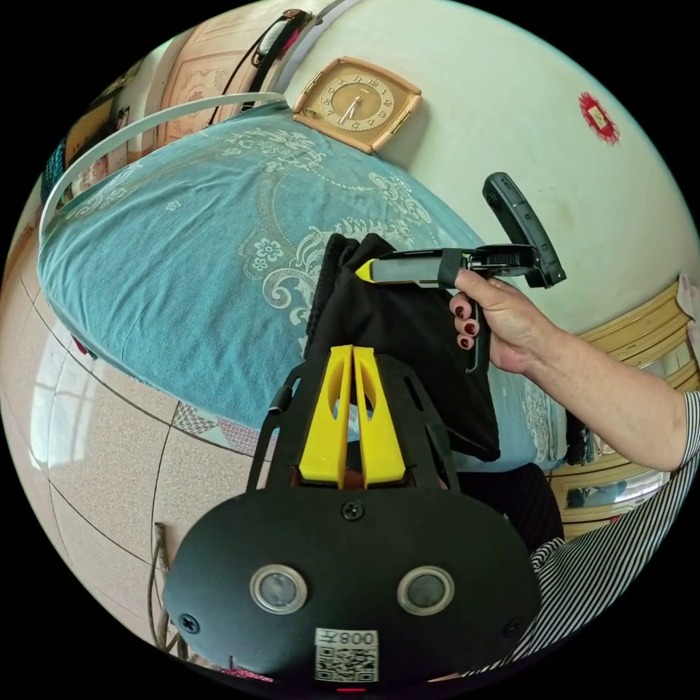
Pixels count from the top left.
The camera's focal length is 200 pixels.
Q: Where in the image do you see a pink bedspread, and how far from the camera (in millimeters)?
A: I don't see the pink bedspread anywhere in the frame.
Q: Give a pixel on a teal bedspread, and its distance along the optical axis in millimeters.
A: (182, 255), 180 millimeters
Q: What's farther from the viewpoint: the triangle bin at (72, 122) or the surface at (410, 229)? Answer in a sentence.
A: I don't see any triangle bin in this image.
